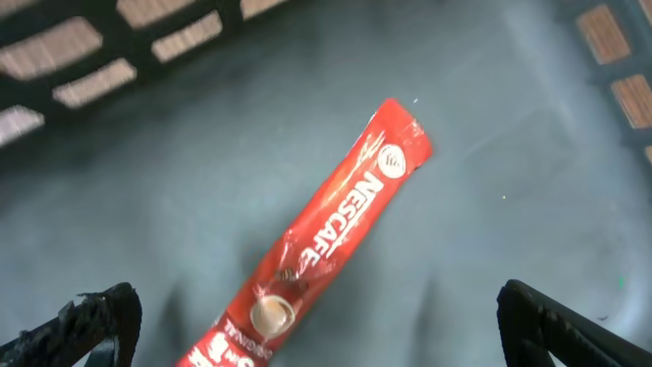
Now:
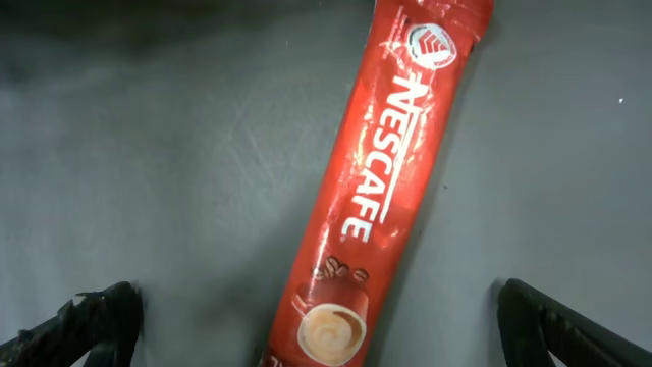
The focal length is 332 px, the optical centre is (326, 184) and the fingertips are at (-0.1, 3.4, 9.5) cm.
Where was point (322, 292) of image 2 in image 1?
[276, 287]
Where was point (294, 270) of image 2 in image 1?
[259, 270]
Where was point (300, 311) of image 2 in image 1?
[258, 295]
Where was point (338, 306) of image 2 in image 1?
[283, 300]
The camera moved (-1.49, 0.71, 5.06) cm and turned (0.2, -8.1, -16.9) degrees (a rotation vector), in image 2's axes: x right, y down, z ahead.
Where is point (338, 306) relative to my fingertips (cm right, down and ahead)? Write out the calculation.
Match in image 1: (283, 300)
Lens distortion: small
Without the rotation = (283, 300) rotated by (-0.2, 8.1, 16.9) degrees = (298, 289)
Disparity in x = 298 - 338 = -40 px
Pixels from centre = 298 - 326 = -28 px
Depth = (focal length * move right - pixels from centre * move ahead) / disparity = (332 * (-1.49) - (-28) * 5.06) / (-40) = (-494.68 - (-141.68)) / (-40) = -353 / (-40) = 8.8 cm
Right of the camera = (x - centre x) * depth / focal length = (338 - 326) * 8.8 / 332 = 0.3 cm
Down from the camera = (y - centre y) * depth / focal length = (306 - 184) * 8.8 / 332 = 3.2 cm
Offset = (right, down, depth) - fingertips = (0.3, 3.2, 8.8) - (-0.1, 3.4, 9.5) = (0.4, -0.2, -0.7) cm
Would closing now pinch that exact spot? yes
